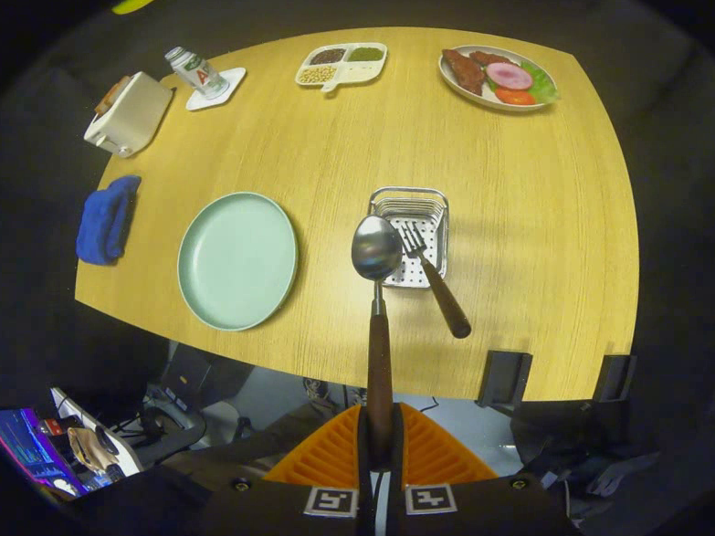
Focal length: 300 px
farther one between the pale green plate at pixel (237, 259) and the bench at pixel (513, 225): pale green plate
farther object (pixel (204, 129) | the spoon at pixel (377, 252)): pixel (204, 129)
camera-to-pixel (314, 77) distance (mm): 431
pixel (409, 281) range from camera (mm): 345
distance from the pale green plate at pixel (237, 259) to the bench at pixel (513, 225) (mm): 378
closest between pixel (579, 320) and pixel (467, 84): pixel (579, 320)
